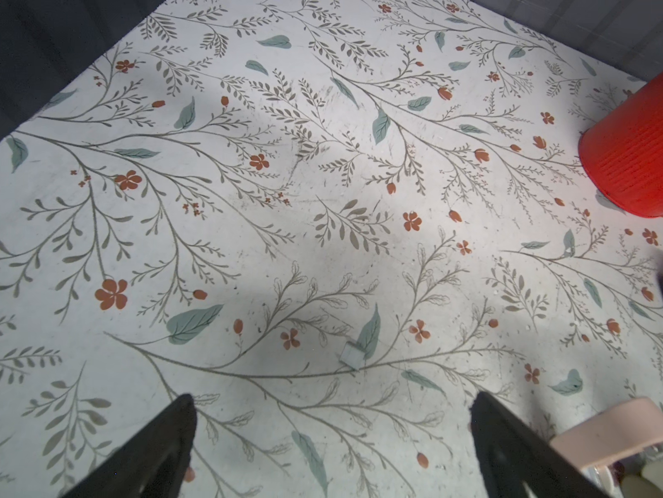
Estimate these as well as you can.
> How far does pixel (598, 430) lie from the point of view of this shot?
5.2 inches
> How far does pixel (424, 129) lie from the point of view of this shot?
10.3 inches
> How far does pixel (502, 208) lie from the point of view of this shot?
9.5 inches
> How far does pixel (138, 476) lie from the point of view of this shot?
2.7 inches
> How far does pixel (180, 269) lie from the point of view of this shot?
7.1 inches
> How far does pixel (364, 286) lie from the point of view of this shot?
7.7 inches
